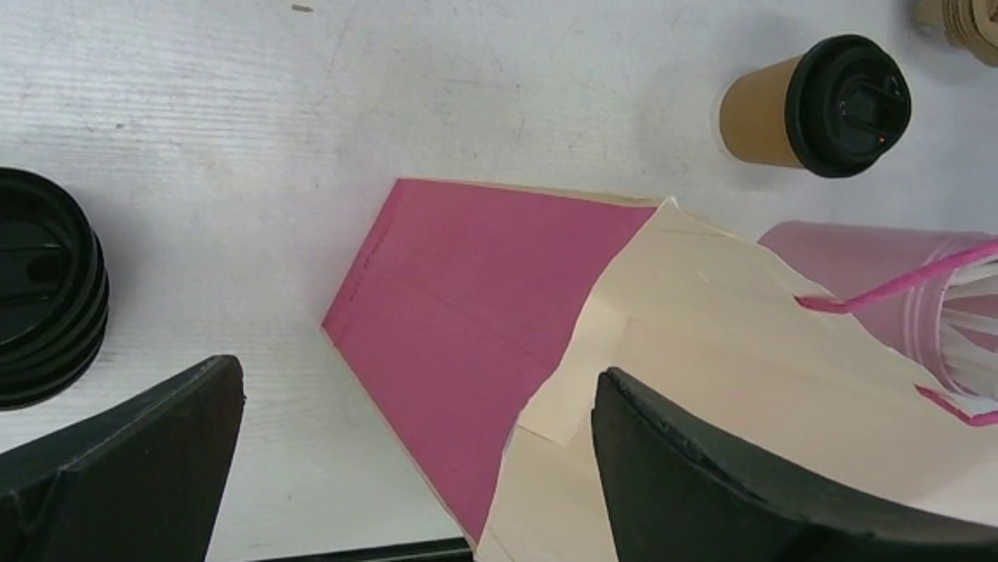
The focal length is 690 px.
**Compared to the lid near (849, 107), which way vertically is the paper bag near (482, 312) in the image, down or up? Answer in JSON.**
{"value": "down"}

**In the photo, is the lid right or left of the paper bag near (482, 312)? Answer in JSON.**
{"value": "right"}

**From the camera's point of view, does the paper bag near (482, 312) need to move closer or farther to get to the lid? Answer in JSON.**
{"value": "farther"}

